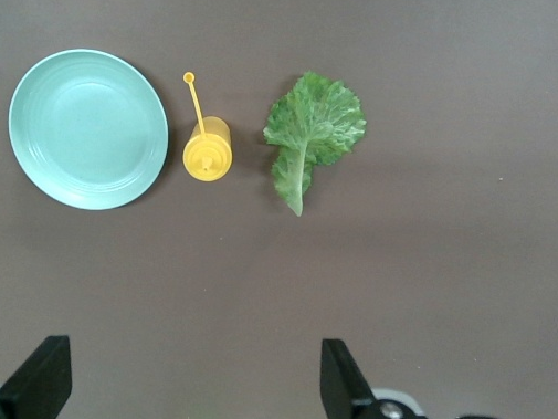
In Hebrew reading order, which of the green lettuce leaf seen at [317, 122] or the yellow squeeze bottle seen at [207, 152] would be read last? The yellow squeeze bottle
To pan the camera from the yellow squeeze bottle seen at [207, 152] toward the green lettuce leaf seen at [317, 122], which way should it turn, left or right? Right
